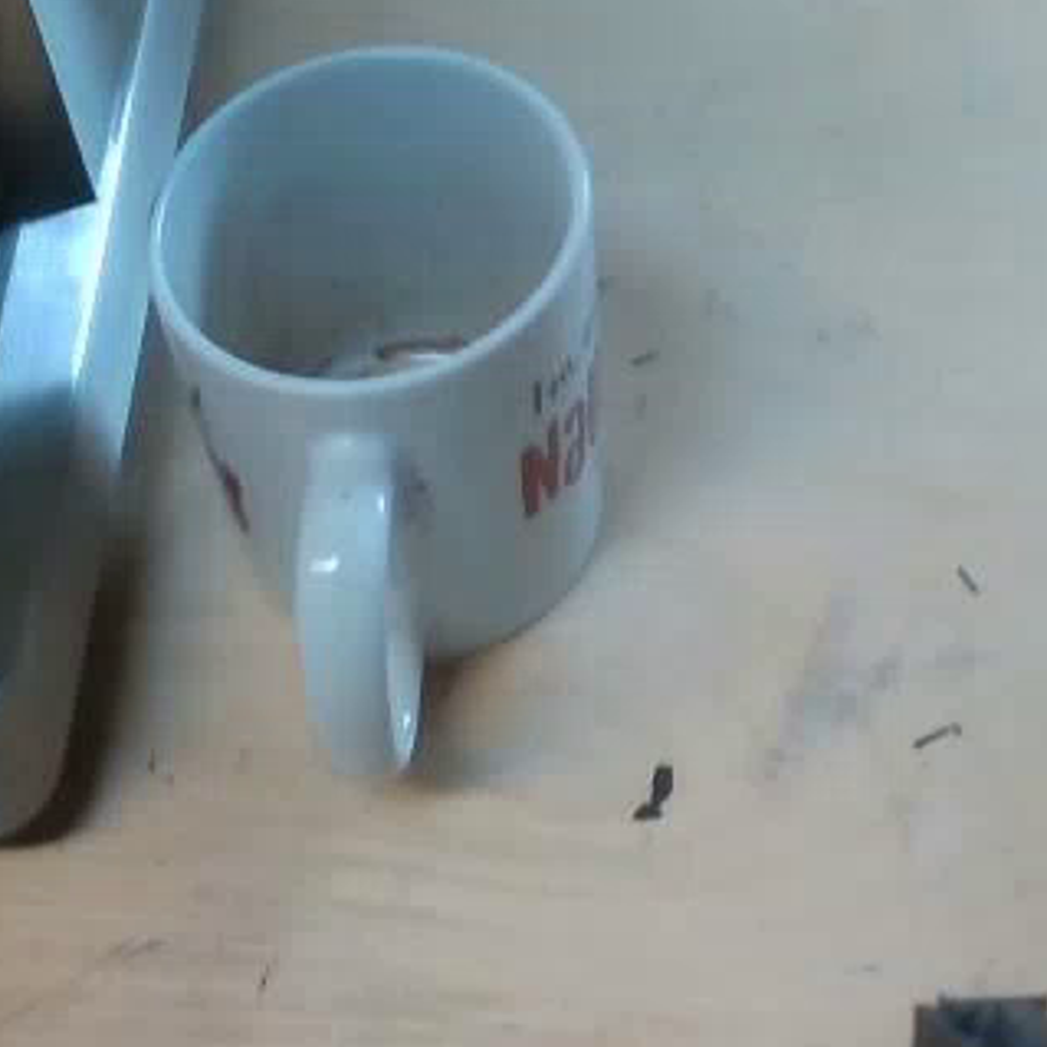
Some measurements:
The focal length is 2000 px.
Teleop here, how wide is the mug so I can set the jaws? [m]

Something like 0.075 m.

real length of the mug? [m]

close to 0.121 m

